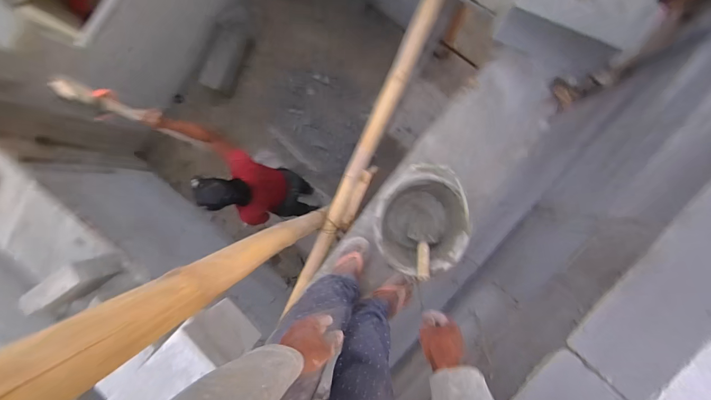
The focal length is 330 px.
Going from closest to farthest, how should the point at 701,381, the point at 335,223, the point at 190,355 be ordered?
the point at 701,381, the point at 190,355, the point at 335,223

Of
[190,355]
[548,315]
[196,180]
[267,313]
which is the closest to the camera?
[548,315]

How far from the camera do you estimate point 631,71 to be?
125.3cm

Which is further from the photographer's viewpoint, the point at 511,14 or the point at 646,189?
the point at 511,14

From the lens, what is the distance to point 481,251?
138.9 centimetres

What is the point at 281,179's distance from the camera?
2.204 meters

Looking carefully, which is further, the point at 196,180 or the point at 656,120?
the point at 196,180

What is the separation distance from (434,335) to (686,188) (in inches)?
23.70

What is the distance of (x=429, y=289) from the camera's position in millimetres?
1548

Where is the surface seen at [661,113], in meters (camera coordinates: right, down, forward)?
(0.910, -0.257, 0.970)

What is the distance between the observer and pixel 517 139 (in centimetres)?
111.8

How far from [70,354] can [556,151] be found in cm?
159.0

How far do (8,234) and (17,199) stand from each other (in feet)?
0.504

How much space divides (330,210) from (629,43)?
3.712 feet

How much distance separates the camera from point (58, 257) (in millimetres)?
1334

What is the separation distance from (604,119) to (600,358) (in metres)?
1.044

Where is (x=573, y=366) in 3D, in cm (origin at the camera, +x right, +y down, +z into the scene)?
(38.8, 29.7, 58.0)

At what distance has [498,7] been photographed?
1.169m

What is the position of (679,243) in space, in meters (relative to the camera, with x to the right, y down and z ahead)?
(0.589, 0.079, 0.593)

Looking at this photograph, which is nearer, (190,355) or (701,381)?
(701,381)

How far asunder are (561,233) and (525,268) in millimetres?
154

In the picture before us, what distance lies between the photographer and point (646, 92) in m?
1.098

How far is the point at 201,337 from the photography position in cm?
99.3
